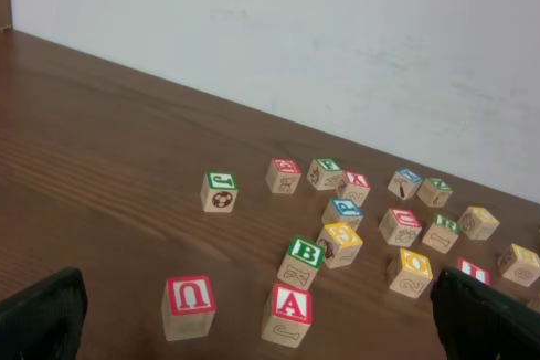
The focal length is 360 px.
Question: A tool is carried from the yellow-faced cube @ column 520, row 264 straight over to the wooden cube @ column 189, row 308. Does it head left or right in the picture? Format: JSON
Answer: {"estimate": "left"}

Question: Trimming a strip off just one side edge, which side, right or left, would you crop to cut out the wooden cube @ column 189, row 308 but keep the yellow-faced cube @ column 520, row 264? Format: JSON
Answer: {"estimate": "left"}

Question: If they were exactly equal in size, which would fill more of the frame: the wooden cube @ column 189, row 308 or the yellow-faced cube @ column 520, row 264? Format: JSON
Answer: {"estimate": "the wooden cube"}

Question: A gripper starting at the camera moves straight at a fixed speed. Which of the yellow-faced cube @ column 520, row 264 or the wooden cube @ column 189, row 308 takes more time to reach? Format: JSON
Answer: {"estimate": "the yellow-faced cube"}

